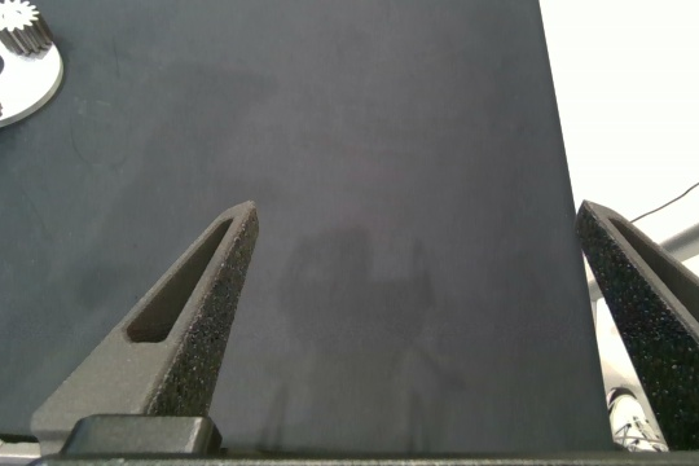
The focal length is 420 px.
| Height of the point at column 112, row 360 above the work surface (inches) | 10.5 |
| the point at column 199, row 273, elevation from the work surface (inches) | 10.0 |
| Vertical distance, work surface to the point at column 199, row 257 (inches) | 9.9 |
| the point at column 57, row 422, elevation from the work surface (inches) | 10.7 |
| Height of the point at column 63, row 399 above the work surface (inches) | 10.6 |
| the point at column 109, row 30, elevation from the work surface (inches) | 0.0 |
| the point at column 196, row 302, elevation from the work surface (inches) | 10.2 |
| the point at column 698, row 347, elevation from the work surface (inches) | 11.1 |
